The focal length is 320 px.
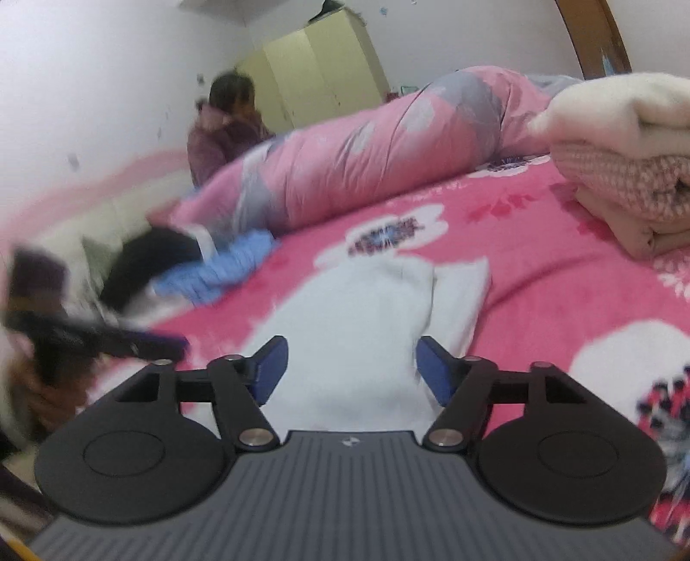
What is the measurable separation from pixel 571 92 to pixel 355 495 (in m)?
0.386

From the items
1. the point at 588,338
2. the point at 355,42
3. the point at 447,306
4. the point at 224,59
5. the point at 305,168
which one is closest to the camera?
the point at 588,338

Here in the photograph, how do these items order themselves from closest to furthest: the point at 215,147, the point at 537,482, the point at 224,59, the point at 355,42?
the point at 537,482, the point at 215,147, the point at 355,42, the point at 224,59

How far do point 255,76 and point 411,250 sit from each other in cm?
241.8

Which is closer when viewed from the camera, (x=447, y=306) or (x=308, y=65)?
(x=447, y=306)

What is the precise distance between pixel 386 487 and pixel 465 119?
804 millimetres

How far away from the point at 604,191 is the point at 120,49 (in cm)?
241.0

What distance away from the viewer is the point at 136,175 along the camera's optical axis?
1.456 m

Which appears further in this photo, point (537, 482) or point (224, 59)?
point (224, 59)

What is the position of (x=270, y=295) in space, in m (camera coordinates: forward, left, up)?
(0.527, 0.134, -0.042)

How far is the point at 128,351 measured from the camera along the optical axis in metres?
0.259

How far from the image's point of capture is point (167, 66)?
5.425 ft

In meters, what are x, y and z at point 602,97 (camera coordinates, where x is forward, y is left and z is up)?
(0.189, -0.221, 0.153)

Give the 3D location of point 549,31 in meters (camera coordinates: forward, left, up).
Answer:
(1.585, -1.492, 1.803)

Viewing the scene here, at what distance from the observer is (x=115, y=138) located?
1340 mm

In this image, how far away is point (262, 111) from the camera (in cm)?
227.7

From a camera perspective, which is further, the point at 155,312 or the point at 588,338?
the point at 155,312

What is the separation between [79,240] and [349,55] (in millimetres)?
2015

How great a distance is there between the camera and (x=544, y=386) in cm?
7.2

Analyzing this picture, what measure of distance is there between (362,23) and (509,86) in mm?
2156

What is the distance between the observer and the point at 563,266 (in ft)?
0.918

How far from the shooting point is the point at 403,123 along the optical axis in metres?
0.717

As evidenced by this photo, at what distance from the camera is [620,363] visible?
0.502 ft
